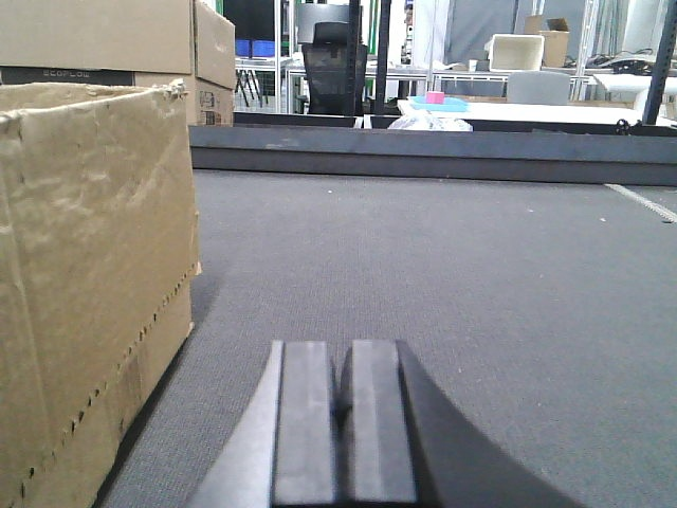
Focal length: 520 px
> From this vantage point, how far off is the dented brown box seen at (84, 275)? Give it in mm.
~223 mm
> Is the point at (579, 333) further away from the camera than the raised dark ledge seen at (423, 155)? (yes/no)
no
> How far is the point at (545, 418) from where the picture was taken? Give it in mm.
~345 mm
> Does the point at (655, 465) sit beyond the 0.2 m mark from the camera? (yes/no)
yes
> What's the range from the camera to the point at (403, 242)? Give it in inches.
~25.4 in
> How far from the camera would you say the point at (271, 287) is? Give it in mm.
~523 mm
